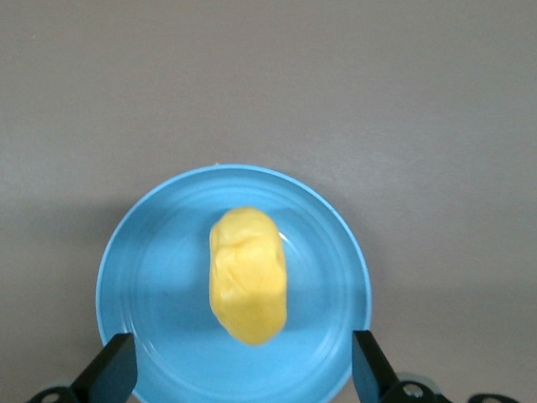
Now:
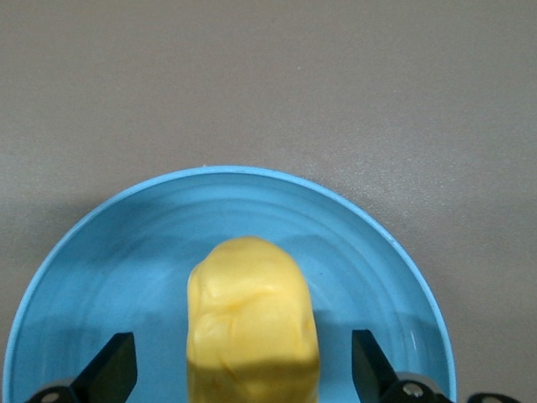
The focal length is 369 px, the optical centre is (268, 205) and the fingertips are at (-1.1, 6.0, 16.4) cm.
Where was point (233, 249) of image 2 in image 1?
[237, 213]
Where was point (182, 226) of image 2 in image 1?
[202, 203]
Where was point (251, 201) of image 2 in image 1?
[247, 186]
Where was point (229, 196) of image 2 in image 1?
[233, 183]
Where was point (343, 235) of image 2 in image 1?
[305, 208]
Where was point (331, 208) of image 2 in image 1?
[298, 191]
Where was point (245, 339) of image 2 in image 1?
[244, 262]
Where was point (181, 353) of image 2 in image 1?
[204, 282]
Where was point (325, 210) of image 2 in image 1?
[294, 192]
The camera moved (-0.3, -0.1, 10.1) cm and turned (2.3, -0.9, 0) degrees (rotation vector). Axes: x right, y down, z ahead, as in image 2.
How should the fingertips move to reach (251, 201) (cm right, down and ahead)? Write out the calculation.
In image 1: (247, 186)
Lens distortion: small
Without the rotation = (247, 186) rotated by (-2.3, 0.9, 0) degrees = (253, 201)
Disparity in x = 253 − 251 = 2 px, too small to triangulate
Depth by eye ≈ 17.5 cm
Right of the camera = (x − centre x) × depth ÷ focal length = (251 − 268) × 17.5 ÷ 369 = -0.8 cm
Down from the camera = (y − centre y) × depth ÷ focal length = (201 − 205) × 17.5 ÷ 369 = -0.2 cm
From the fingertips = (right, down, depth) − fingertips = (-0.8, -0.2, 17.5) − (-1.1, 6.0, 16.4) = (0.3, -6.2, 1.1) cm
Would closing now pinch that exact spot? no
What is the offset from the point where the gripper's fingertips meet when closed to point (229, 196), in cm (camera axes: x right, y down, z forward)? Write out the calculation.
In image 1: (233, 183)
Lens distortion: small
Without the rotation = (233, 183) rotated by (-2.3, 0.9, 0) degrees = (239, 198)
Disparity in x = 239 − 229 = 10 px
Pixels from centre = 239 − 268 = -29 px
Depth = (focal length × move right − pixels from centre × move ahead) ÷ disparity = (369 × (-0.3) − (-29) × 10.1) ÷ 10 = (-110.7 − (-292.9)) ÷ 10 = 182.2 ÷ 10 = 18.2 cm
Right of the camera = (x − centre x) × depth ÷ focal length = (229 − 268) × 18.2 ÷ 369 = -1.9 cm
Down from the camera = (y − centre y) × depth ÷ focal length = (196 − 205) × 18.2 ÷ 369 = -0.4 cm
From the fingertips = (right, down, depth) − fingertips = (-1.9, -0.4, 18.2) − (-1.1, 6.0, 16.4) = (-0.8, -6.4, 1.8) cm
Would closing now pinch that exact spot? no
